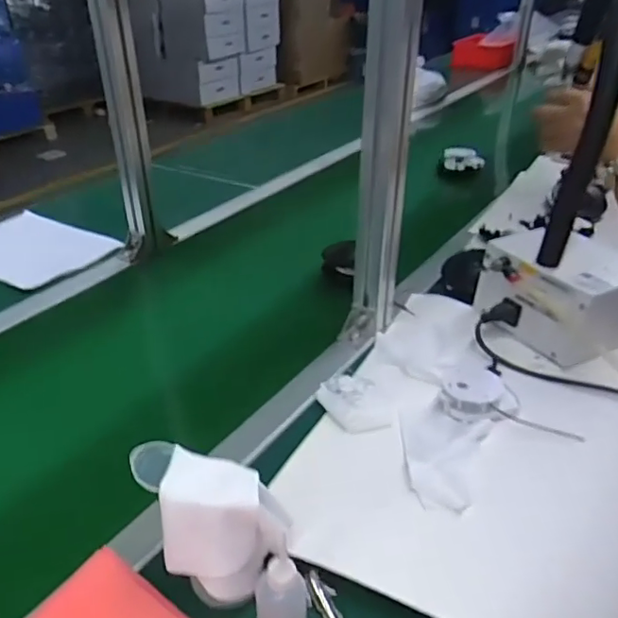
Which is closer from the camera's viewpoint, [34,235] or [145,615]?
[145,615]

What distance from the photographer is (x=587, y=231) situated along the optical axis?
981 millimetres

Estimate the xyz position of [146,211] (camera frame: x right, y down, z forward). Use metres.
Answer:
(-0.273, -0.164, 0.953)

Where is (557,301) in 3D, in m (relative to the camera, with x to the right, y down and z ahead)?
(0.286, -0.007, 0.690)

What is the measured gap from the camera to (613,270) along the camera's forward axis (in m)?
0.73

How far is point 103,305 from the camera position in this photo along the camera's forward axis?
0.88 m

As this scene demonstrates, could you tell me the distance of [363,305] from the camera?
75.9cm

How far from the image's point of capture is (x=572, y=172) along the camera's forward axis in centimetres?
65.9

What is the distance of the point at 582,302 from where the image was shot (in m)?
0.67

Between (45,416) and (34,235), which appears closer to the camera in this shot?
(45,416)

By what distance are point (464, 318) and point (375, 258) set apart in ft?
0.53

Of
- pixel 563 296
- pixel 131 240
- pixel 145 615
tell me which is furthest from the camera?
pixel 131 240

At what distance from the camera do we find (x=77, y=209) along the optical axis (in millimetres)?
1149

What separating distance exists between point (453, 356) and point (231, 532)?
1.322ft

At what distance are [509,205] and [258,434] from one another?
705mm

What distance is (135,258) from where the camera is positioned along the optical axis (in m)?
0.98

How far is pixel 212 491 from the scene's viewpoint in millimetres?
400

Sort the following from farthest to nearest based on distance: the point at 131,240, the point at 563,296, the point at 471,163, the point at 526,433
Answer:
the point at 471,163
the point at 131,240
the point at 563,296
the point at 526,433

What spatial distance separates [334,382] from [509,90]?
6.690ft

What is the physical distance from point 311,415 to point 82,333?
409 millimetres

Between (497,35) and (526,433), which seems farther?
(497,35)

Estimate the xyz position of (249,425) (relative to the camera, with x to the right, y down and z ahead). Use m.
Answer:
(-0.066, 0.130, 0.630)

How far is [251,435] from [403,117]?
0.38 metres
